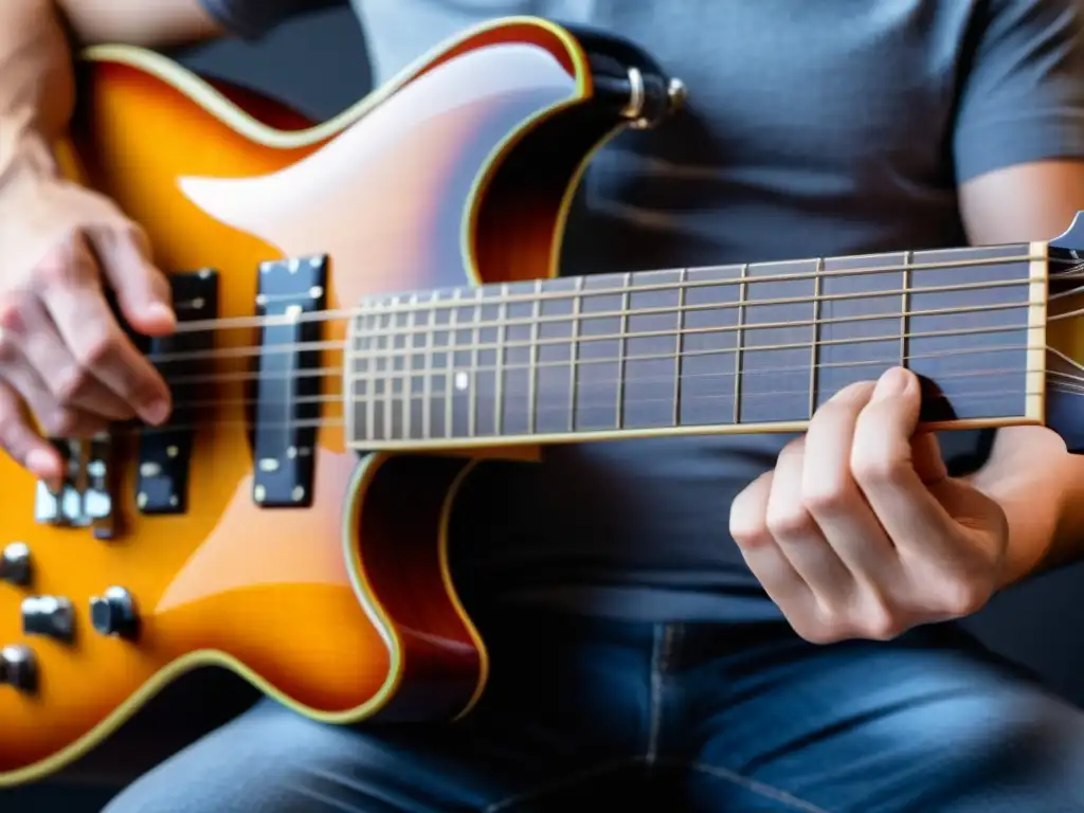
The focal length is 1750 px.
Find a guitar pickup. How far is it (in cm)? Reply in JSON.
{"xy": [287, 379], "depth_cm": 65.8}
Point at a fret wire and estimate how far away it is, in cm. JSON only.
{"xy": [739, 343], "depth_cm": 54.7}
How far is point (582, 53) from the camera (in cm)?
62.2
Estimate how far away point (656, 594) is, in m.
0.67
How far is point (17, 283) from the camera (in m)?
0.67
